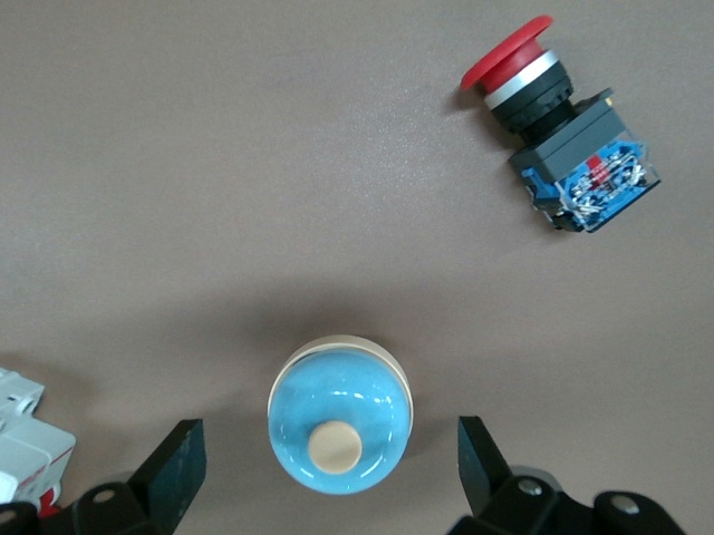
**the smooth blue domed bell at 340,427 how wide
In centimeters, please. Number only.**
5.8

